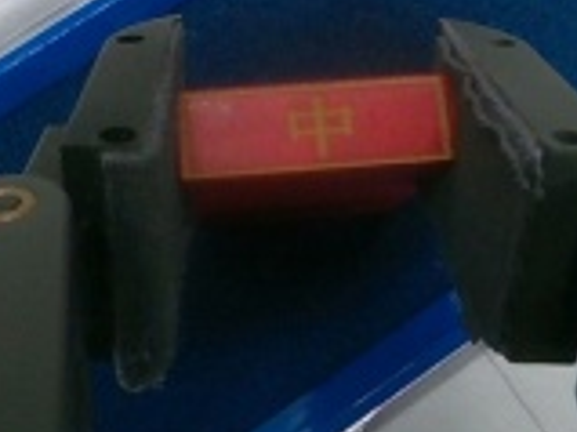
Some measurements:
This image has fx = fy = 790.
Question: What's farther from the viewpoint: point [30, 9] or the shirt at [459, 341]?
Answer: Not visible.

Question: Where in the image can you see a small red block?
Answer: [310, 128]

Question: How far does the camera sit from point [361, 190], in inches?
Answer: 4.1

